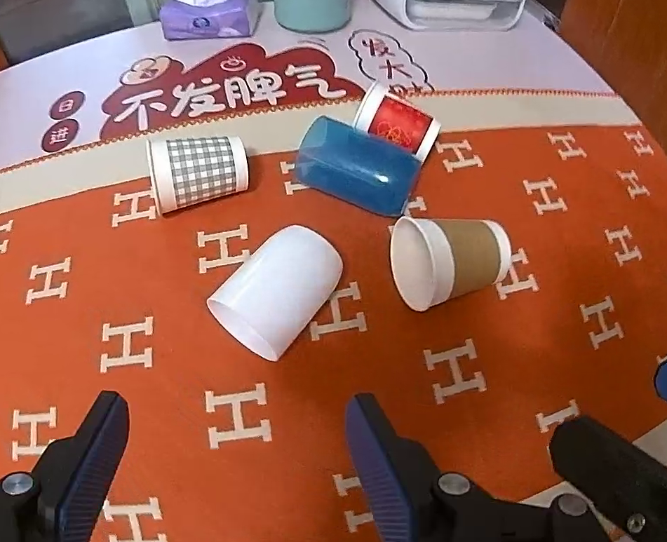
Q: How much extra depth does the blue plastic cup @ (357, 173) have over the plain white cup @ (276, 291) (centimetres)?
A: 7.0cm.
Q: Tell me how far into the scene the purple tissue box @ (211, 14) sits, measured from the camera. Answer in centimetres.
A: 53.6cm.
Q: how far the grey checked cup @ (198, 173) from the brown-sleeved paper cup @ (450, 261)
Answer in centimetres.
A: 22.5cm.
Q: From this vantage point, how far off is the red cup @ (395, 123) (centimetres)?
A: 40.4cm.
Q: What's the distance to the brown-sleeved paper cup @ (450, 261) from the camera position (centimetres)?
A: 31.7cm.
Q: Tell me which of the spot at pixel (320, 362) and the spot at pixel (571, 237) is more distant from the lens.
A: The spot at pixel (571, 237).
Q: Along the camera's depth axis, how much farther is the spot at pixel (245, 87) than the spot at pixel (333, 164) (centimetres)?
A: 13.8cm.
